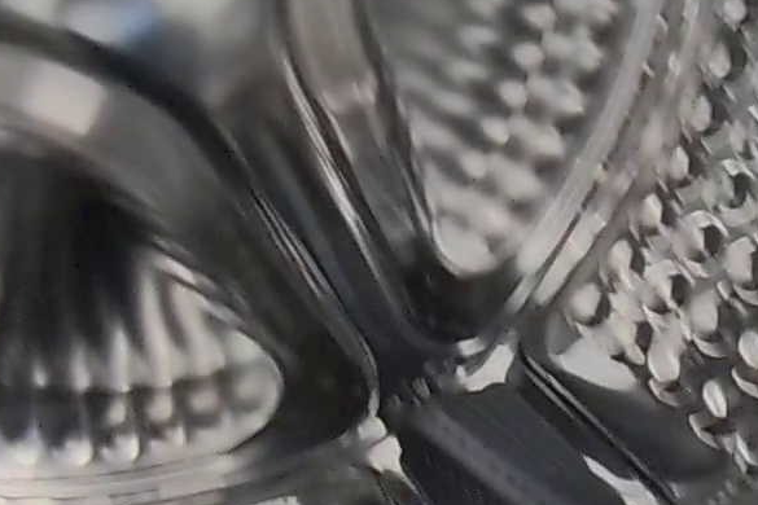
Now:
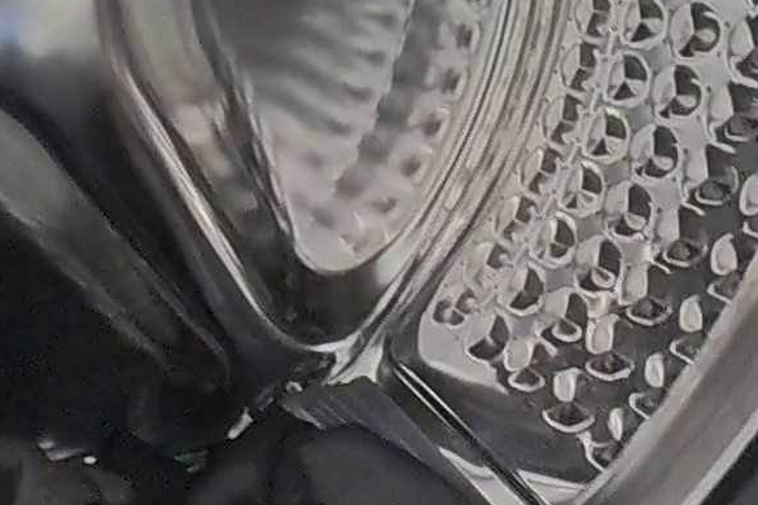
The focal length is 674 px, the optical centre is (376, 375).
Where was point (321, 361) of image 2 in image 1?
[451, 362]
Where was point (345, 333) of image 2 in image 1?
[479, 334]
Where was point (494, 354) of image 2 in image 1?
[637, 361]
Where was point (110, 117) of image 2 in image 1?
[253, 109]
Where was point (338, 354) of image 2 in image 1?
[469, 355]
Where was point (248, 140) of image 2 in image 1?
[397, 134]
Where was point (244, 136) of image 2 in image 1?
[393, 130]
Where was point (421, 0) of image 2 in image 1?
out of view
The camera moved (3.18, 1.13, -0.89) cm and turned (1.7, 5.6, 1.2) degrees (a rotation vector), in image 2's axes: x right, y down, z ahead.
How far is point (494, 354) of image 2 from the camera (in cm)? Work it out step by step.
Same point in image 1: (637, 361)
Lens distortion: too large to triangulate
Depth by eye ≈ 32.4 cm
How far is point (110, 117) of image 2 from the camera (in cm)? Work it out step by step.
Same point in image 1: (253, 109)
Lens distortion: too large to triangulate
Depth by eye ≈ 22.9 cm
